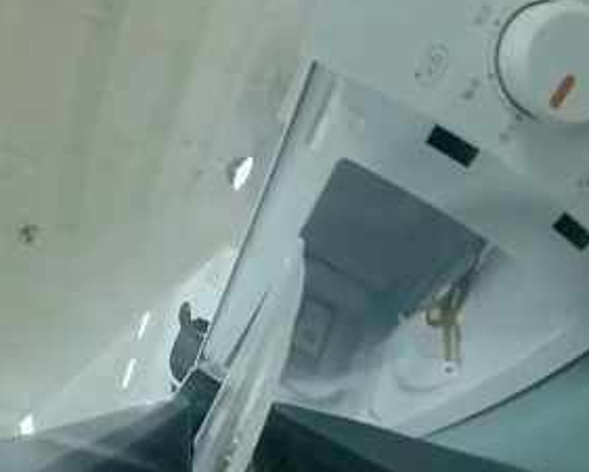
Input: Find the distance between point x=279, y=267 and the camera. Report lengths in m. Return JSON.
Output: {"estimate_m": 0.219}
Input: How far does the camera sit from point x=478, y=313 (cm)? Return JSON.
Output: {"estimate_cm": 27.0}
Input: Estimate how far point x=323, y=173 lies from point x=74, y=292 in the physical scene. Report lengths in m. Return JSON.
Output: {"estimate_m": 3.662}
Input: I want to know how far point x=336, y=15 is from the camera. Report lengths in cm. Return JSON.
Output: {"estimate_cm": 10.4}
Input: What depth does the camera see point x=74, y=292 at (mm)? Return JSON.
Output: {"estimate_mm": 2879}
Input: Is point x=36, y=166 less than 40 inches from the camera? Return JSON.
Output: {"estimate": false}
